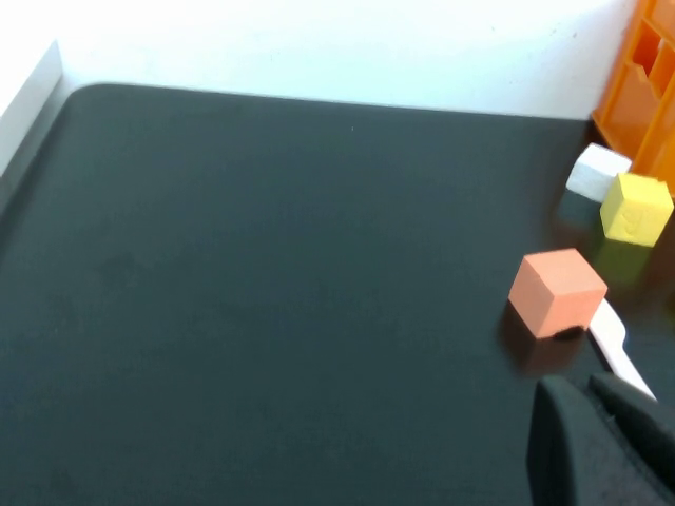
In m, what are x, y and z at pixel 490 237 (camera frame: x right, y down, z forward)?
(0.120, -0.019, 0.485)

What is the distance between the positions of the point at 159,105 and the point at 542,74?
0.367 meters

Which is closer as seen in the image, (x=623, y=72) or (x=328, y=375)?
(x=328, y=375)

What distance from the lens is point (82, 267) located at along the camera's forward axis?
412 mm

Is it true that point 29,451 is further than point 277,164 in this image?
No

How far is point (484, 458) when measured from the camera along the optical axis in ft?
1.096

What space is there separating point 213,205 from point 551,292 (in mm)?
248

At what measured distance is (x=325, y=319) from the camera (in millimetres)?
398

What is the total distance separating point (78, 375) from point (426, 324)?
206 millimetres

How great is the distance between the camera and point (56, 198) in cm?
46.5

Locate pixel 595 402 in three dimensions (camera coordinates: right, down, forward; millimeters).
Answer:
(40, 22, 98)

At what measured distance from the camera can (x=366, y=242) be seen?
462mm

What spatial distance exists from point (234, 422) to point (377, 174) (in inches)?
10.70

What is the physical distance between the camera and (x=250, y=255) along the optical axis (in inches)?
17.26

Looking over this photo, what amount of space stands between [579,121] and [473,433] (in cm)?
42.8

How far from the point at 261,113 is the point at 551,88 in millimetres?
288

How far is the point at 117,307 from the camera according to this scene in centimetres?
38.8

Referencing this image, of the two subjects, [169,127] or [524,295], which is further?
[169,127]

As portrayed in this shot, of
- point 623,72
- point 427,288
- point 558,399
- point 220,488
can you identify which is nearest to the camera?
point 558,399

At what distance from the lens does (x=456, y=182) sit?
54.0cm

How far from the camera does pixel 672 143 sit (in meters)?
0.510

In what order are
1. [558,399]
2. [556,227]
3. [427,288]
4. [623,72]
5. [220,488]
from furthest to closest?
1. [623,72]
2. [556,227]
3. [427,288]
4. [220,488]
5. [558,399]

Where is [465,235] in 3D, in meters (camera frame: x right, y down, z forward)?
(0.100, -0.020, 0.483)
